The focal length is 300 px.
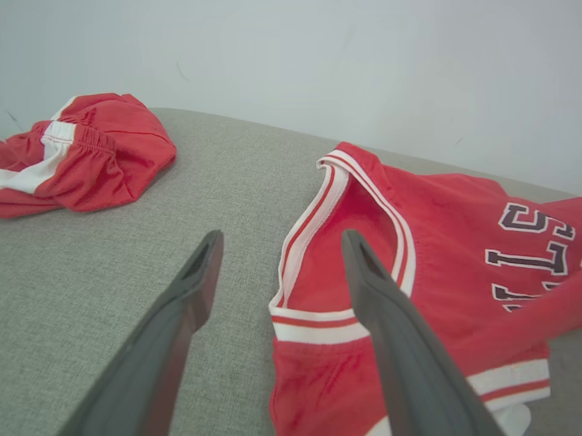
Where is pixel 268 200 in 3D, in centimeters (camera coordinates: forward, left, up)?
(27.7, 2.1, 1.6)

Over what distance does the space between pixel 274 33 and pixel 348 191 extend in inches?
17.60

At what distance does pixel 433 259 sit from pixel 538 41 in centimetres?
54.8

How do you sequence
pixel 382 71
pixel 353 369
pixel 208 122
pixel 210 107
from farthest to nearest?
pixel 210 107
pixel 382 71
pixel 208 122
pixel 353 369

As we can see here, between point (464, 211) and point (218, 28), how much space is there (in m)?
0.55

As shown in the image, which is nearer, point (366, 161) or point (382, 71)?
point (366, 161)

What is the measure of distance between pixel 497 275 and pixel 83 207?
1.053 ft

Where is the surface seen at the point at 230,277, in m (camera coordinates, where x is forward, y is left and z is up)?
(0.205, 0.043, -0.042)

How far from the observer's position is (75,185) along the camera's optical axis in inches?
8.44

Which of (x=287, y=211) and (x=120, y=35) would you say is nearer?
(x=287, y=211)

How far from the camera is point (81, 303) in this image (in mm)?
175

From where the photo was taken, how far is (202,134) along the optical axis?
15.30 inches

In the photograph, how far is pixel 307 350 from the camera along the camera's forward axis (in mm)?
155

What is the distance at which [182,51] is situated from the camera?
585 mm

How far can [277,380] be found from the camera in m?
0.15

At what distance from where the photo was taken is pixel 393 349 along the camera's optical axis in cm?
6.9

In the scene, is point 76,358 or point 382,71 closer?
point 76,358

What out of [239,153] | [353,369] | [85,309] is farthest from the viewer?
[239,153]

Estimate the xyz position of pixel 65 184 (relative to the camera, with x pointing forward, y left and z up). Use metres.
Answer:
(0.210, 0.168, 0.025)

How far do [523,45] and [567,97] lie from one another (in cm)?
13.5

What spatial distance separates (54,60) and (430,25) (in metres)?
0.77

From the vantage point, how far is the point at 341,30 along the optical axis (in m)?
0.54

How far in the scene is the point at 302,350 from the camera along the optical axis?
0.15m
